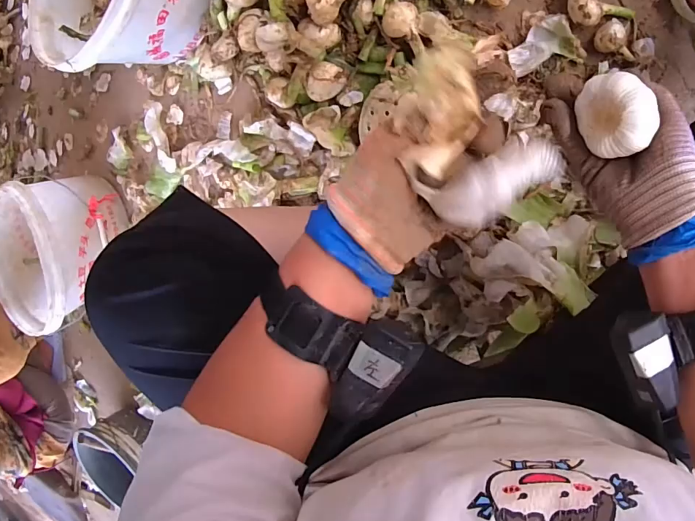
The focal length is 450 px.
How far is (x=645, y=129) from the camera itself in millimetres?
223

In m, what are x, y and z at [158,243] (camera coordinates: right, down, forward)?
(-0.162, -0.010, 0.357)

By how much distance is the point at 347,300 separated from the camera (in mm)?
275

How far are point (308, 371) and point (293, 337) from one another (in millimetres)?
23

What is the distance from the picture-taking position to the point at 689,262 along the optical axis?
219 millimetres

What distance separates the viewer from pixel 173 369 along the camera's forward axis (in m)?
0.339

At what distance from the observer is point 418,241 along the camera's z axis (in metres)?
0.272

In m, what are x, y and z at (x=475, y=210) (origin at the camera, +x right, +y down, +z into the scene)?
(0.069, -0.027, 0.238)

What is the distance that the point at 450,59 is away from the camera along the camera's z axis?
0.725 ft

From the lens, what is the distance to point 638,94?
21.3 cm

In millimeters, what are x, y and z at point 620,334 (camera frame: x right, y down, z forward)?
(159, 49, 231)

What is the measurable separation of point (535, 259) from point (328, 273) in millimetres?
278

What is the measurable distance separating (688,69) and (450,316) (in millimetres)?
479

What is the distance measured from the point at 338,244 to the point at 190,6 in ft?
1.618

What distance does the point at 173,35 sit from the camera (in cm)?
56.3

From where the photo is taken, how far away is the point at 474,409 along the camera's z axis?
32.4cm
